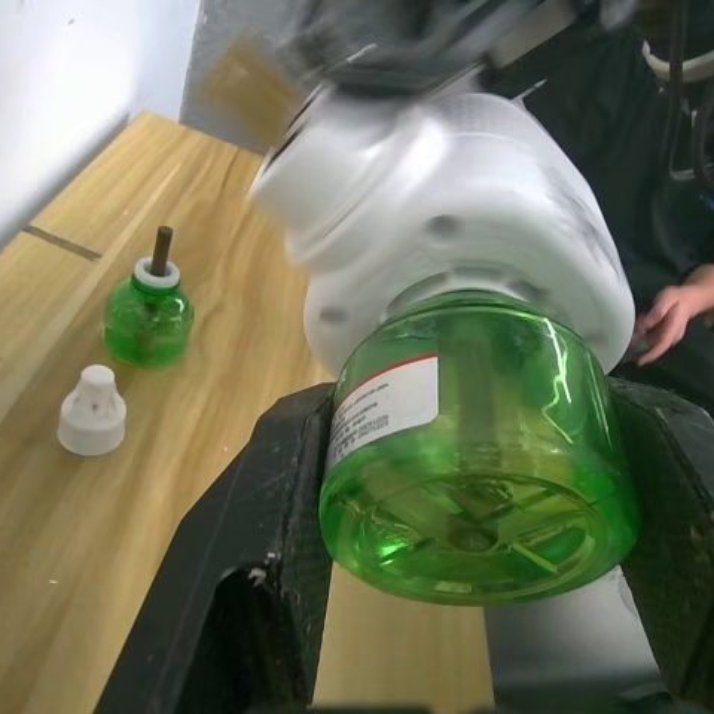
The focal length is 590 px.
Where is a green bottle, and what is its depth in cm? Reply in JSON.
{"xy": [479, 448], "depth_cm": 6.4}
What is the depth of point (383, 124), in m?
0.100
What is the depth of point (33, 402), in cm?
26.6
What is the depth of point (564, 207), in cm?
9.7
